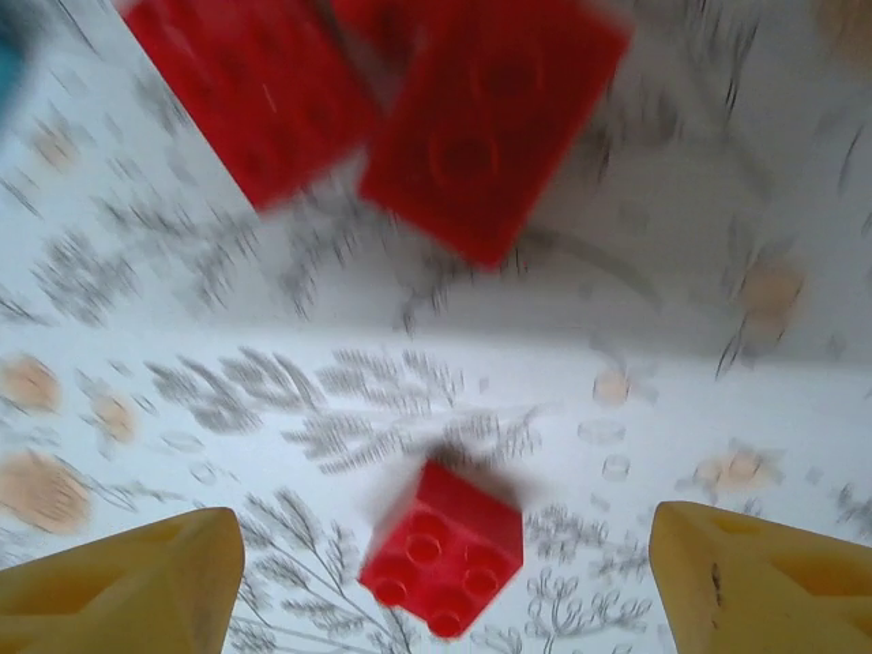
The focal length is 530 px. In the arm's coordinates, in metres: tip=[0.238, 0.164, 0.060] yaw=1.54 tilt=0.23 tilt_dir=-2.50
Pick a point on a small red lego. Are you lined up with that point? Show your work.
Small red lego: pixel (507, 78)
Where the gripper would land: (470, 415)
Error right in the image ≈ 0.010 m
Error up in the image ≈ 0.076 m
Image right, in the arm's axes = (cos(yaw), sin(yaw)) = (cos(1.54), sin(1.54)) = (0.031, 1.000)
Image up, in the arm's axes = (-sin(yaw), cos(yaw)) = (-1.000, 0.031)
Move = error right × image right + error up × image up = 0.010 × (0.031, 1.000) + 0.076 × (-1.000, 0.031) = (-0.076, 0.012) m
New position = tip + move = (0.238, 0.164) + (-0.076, 0.012) = (0.162, 0.176) m
Distance to move = √((-0.076)² + 0.012²) = 0.077 m
Lined up (within 0.02 m)? 0.077 ≥ 0.02, so no
